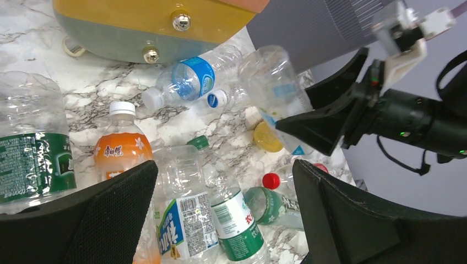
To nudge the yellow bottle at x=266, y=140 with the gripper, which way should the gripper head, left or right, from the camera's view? right
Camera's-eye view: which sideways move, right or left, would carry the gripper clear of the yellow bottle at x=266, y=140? left
